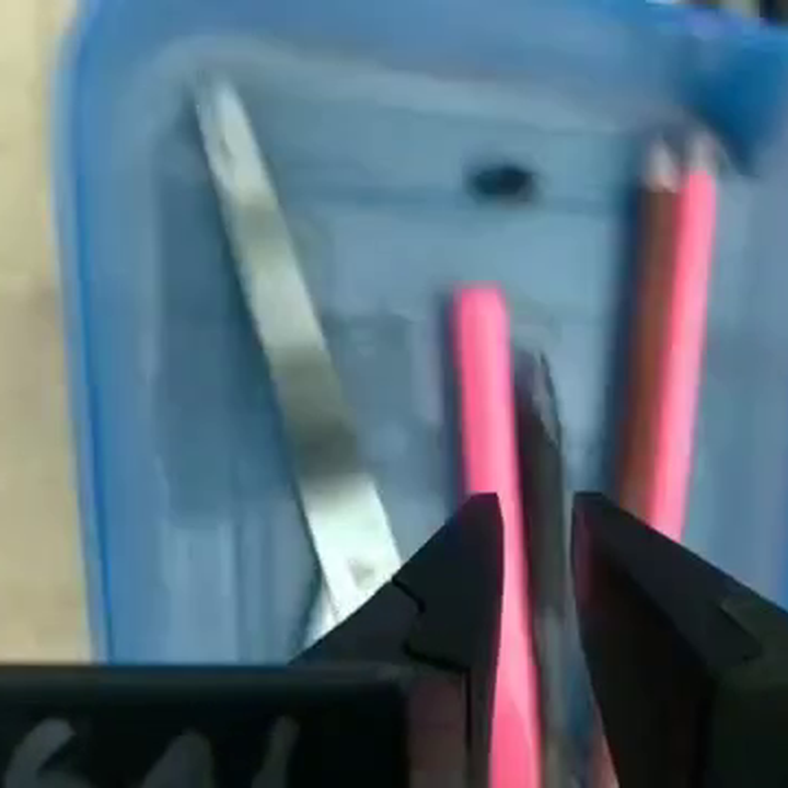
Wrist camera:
If this photo were flipped vertically, which side would the blue box @ column 123, row 329 be on, left or right? Left
Rotating the image by a half turn, which half holds the blue box @ column 123, row 329, right or left? Right
